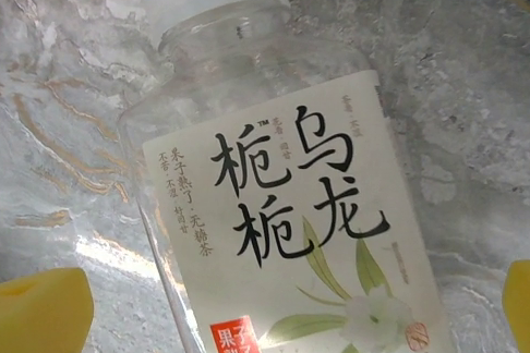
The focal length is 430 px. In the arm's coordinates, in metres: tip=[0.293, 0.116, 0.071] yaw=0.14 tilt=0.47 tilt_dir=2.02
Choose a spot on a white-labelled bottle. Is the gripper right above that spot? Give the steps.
White-labelled bottle: at (302, 243)
Spot straight below the gripper: (300, 276)
Gap right in the image ≈ 0.001 m
Gap up in the image ≈ 0.007 m
Image right, in the arm's axes = (cos(yaw), sin(yaw)) = (cos(0.14), sin(0.14)) = (0.990, 0.140)
Image up, in the arm's axes = (-sin(yaw), cos(yaw)) = (-0.140, 0.990)
Move = gap right · image right + gap up · image up = 0.001 · (0.990, 0.140) + 0.007 · (-0.140, 0.990) = (0.000, 0.007) m
New position = tip + move = (0.293, 0.116) + (0.000, 0.007) = (0.293, 0.123) m
Length of the move = √(0.000² + 0.007²) = 0.007 m
Lined up (within 0.02 m)? 0.007 < 0.02, so yes
